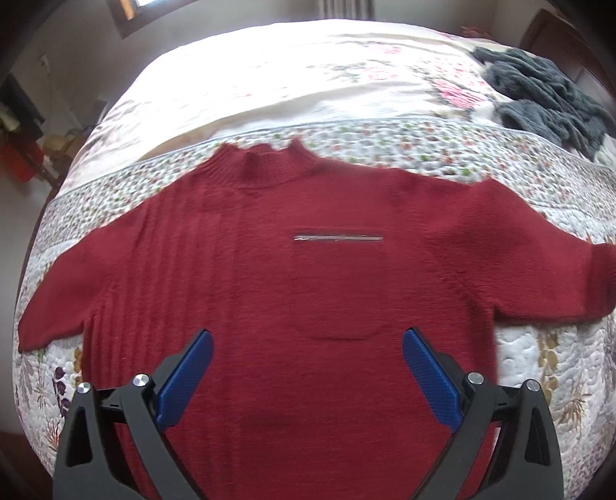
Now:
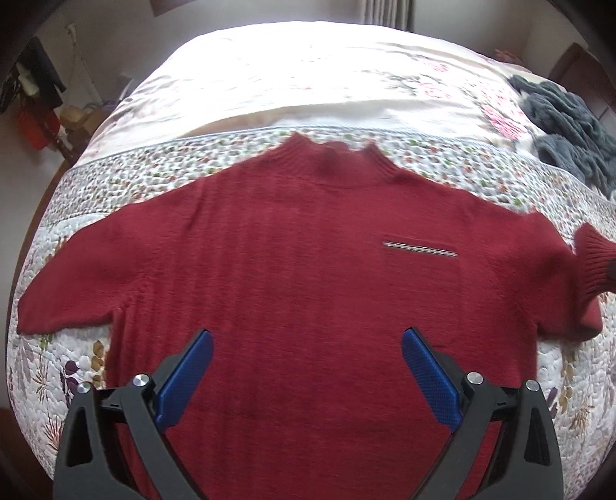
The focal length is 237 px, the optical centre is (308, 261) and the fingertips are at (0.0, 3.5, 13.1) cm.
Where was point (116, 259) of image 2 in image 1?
[86, 277]
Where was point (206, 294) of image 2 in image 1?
[148, 299]
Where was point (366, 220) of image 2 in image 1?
[280, 217]
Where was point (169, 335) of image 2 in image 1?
[123, 336]
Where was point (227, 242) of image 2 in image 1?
[163, 253]
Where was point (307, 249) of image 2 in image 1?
[224, 251]
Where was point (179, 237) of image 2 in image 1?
[130, 252]
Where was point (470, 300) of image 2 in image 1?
[398, 286]
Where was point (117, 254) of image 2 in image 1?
[87, 273]
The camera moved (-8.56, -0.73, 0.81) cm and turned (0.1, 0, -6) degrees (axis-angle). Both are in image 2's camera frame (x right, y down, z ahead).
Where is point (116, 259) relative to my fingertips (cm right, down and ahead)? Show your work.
Same point in image 1: (86, 277)
Lens distortion: too large to triangulate
Depth ≈ 22.2 cm
Right of the camera ≈ -23.8 cm
Down from the camera ≈ -0.3 cm
From the fingertips = (right, down, depth) - fingertips = (-23.8, -0.3, 22.2) - (0.0, 3.5, 13.1) = (-23.8, -3.8, 9.1) cm
Between the fingers? no
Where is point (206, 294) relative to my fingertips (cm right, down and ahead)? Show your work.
Same point in image 1: (148, 299)
Lens distortion: too large to triangulate
Depth ≈ 21.1 cm
Right of the camera ≈ -9.7 cm
Down from the camera ≈ 3.1 cm
From the fingertips = (right, down, depth) - fingertips = (-9.7, 3.1, 21.1) - (0.0, 3.5, 13.1) = (-9.7, -0.4, 8.0) cm
Between the fingers? no
